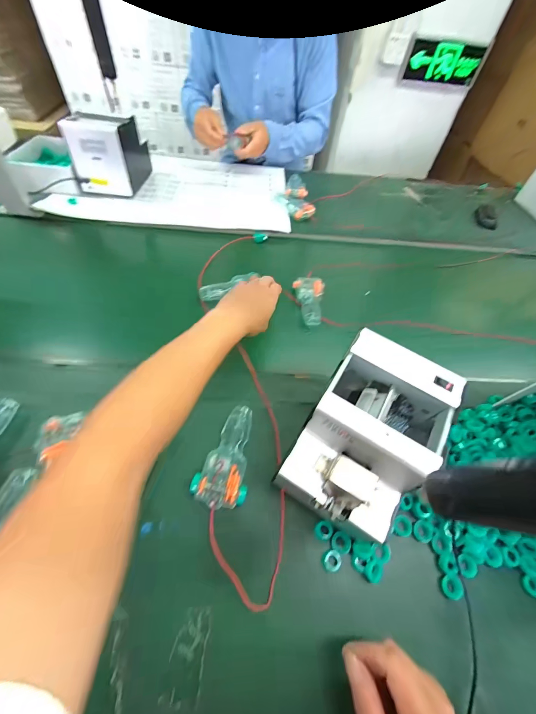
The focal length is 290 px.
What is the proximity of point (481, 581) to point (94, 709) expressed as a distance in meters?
0.414

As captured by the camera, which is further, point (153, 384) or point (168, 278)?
point (168, 278)

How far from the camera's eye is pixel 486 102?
4.908ft

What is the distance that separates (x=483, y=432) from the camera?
0.428 m

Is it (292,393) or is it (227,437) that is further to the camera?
(292,393)

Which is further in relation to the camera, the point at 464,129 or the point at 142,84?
the point at 464,129

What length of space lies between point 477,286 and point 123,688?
1983 mm

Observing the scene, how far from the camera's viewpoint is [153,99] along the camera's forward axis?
50.90 inches

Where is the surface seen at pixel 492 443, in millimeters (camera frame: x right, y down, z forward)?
(321, 123, 416)

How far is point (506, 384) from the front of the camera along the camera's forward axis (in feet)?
1.682

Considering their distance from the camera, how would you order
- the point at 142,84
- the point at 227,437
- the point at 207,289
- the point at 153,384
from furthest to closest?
the point at 142,84 > the point at 207,289 > the point at 227,437 > the point at 153,384

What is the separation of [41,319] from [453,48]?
1878 millimetres

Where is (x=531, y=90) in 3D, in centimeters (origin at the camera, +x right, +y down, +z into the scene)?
(113.4, -115.0, 125.0)

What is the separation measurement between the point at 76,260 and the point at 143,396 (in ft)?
2.746

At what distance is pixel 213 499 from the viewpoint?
0.346m

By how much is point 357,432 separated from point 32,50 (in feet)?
6.318

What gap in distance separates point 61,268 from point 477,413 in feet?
3.484

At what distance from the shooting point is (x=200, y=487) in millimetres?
348

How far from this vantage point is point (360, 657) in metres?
0.254

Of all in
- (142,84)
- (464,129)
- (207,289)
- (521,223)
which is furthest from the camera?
(464,129)

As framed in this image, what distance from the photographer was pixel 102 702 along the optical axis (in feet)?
0.854

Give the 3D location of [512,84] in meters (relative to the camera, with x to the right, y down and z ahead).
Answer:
(1.141, -1.272, 1.357)

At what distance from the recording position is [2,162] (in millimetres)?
584
